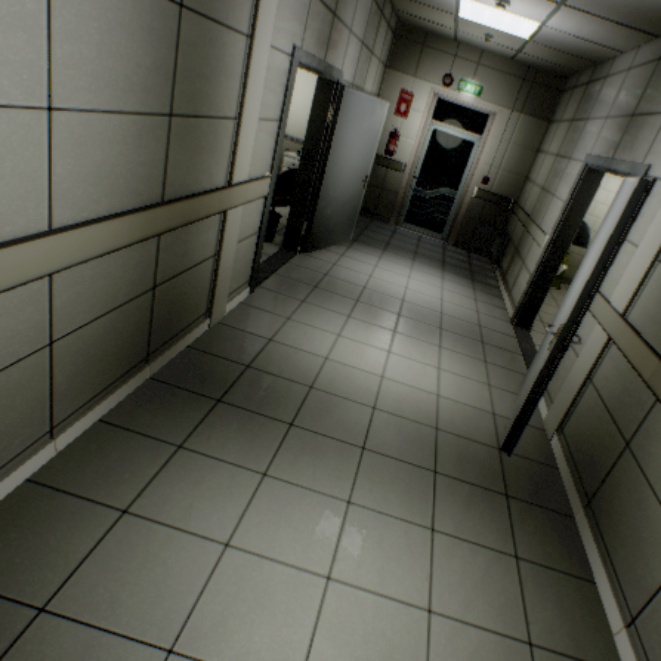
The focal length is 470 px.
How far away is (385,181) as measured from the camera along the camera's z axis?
9137 mm

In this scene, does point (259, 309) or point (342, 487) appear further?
point (259, 309)

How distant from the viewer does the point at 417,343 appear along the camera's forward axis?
15.6 ft

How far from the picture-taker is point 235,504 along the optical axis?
248cm

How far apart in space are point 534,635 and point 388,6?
25.2 ft

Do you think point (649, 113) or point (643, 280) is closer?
point (643, 280)

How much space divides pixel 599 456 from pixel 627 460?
325 millimetres

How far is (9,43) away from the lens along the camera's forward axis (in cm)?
161

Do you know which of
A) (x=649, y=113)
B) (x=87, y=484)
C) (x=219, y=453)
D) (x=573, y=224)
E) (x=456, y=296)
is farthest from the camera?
(x=456, y=296)

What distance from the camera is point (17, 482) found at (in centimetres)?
231

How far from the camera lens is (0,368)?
2.02 m

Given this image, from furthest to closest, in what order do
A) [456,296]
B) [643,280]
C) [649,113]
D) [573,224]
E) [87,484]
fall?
[456,296]
[573,224]
[649,113]
[643,280]
[87,484]

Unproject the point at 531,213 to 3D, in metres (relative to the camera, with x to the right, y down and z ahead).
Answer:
(3.14, -1.81, 7.06)

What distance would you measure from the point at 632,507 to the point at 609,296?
5.75ft

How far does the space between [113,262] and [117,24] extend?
1030 millimetres

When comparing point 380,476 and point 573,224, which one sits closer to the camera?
point 380,476

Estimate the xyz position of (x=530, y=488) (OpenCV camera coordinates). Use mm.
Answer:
(1393, 1096, 3111)

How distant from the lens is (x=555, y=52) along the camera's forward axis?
244 inches

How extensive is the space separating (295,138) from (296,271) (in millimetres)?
4551

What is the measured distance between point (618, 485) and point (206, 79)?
334 centimetres

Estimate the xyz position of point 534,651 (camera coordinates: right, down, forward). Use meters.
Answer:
(0.96, 1.50, 2.07)

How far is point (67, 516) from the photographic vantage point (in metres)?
2.24

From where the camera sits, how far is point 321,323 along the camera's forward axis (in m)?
4.64
